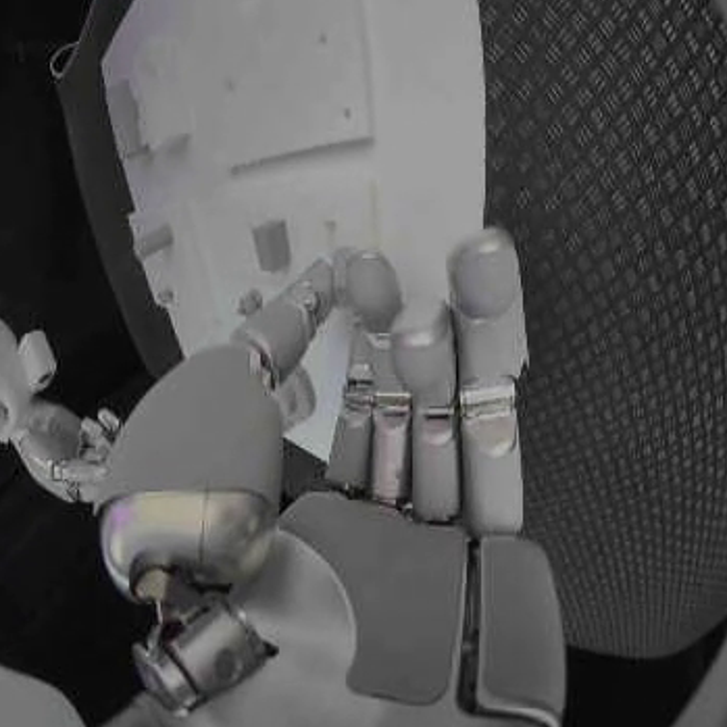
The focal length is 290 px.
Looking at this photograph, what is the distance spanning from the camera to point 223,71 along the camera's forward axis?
119mm

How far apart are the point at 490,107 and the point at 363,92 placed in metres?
0.06

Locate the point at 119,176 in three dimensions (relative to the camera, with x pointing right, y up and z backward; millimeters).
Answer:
(-324, 202, -249)

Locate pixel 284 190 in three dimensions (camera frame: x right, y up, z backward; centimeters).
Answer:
(-4.4, 8.1, -14.7)

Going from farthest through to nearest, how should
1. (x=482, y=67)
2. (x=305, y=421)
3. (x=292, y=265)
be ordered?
(x=305, y=421) → (x=292, y=265) → (x=482, y=67)

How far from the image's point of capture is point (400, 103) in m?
0.10

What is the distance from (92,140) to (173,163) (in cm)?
29.9

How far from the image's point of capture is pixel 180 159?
0.579 feet

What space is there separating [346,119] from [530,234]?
9.4cm

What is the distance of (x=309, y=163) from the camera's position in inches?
5.44

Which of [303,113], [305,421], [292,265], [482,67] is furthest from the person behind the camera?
[305,421]

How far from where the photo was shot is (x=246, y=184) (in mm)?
161

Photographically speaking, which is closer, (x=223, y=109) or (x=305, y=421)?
(x=223, y=109)

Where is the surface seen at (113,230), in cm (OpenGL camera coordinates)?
(-43.3, 18.3, -34.0)

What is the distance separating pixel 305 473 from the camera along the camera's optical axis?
0.35m

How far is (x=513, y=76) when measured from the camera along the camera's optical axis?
0.276 ft

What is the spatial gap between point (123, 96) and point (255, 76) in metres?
0.17

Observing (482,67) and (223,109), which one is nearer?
(482,67)

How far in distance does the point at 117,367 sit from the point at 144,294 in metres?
0.87

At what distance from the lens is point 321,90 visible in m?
0.11

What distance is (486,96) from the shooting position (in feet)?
0.31

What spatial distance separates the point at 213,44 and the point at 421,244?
0.535 ft

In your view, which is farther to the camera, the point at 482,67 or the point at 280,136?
the point at 280,136
